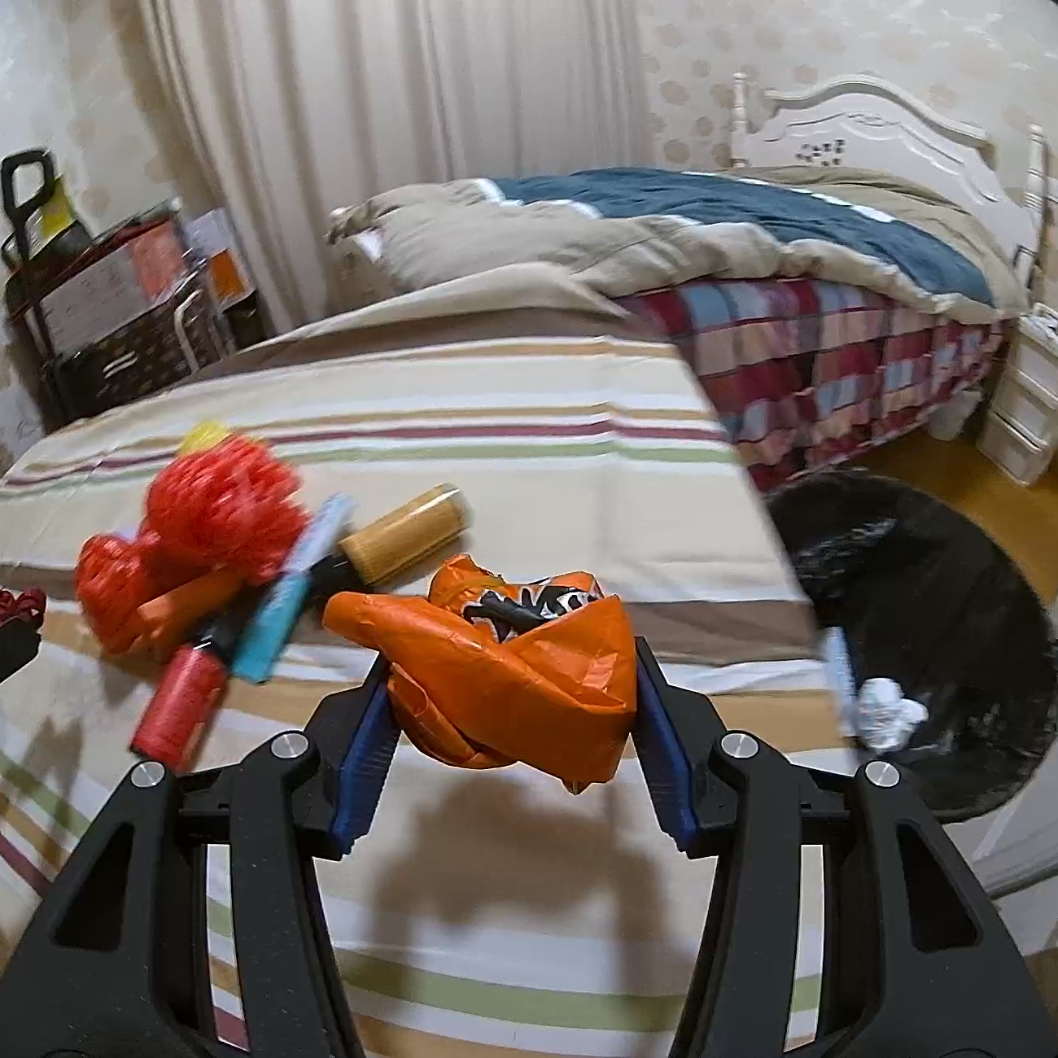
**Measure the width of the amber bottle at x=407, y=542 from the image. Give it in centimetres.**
Maybe 2.3 centimetres.

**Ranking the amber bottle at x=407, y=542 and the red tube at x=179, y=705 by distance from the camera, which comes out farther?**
The amber bottle is more distant.

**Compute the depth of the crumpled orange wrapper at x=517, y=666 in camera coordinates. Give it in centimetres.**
It's about 9.1 centimetres away.

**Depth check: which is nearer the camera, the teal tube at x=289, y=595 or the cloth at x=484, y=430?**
The teal tube is closest.

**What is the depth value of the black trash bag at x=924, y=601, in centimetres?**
The black trash bag at x=924, y=601 sits about 30.6 centimetres away.

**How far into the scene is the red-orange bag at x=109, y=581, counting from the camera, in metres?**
0.160 metres from the camera.

